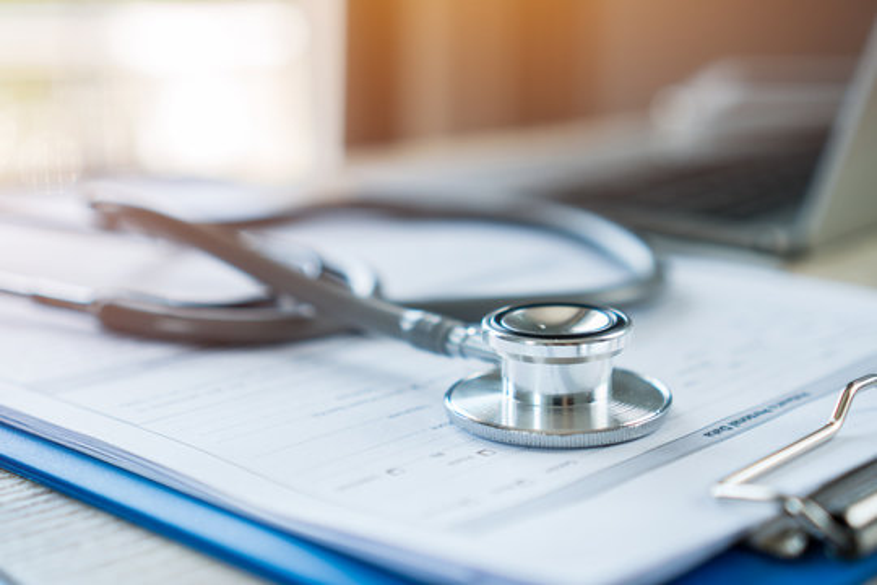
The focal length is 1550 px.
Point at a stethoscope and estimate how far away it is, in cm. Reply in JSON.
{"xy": [507, 337], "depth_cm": 37.3}
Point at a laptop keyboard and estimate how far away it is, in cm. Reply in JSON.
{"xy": [708, 189], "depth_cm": 71.3}
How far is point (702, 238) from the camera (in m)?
0.61
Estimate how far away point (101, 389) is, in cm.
42.4
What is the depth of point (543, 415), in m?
0.38
